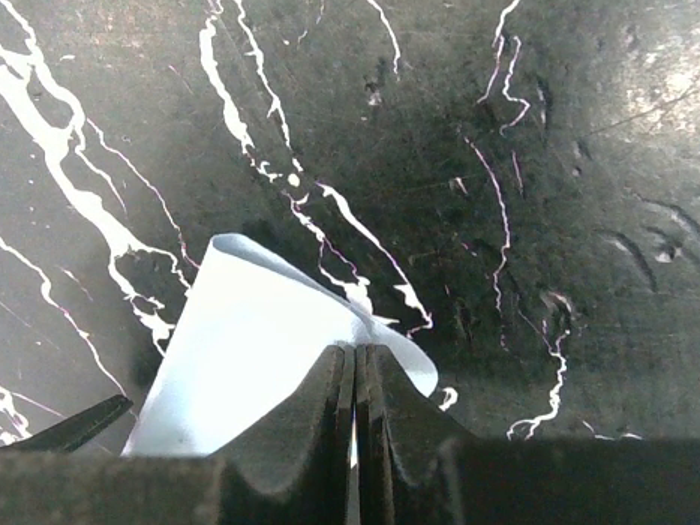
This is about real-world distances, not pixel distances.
Q1. How far off is the point at 242,128 from the point at 475,54? Tell me briefly.
A1. About 5.3 cm apart.

Q2. Determine whether the point at 113,333 is positioned farther from the camera than the point at 242,128.
A2. yes

Q3. What's the depth to the point at 475,54? Tell me briefly.
A3. Somewhere near 11.0 cm.

Q4. Can you tell how far the point at 36,78 is from the camera? Answer in a sentence.
A4. Its depth is about 14.1 cm.

Q5. distance from camera to the point at 156,294? Tell me briefly.
A5. Close to 16.7 cm.

Q6. Give me the difference in range between the point at 123,402 and the point at 179,62, the first being farther. Answer in a sentence.
A6. My estimate is 5.5 cm.

Q7. distance between the point at 36,78 and the point at 156,294? Tell me briefly.
A7. Somewhere around 6.1 cm.

Q8. Next, the distance between the point at 123,402 and the point at 113,333. Answer in a sentence.
A8. The distance is about 2.2 cm.

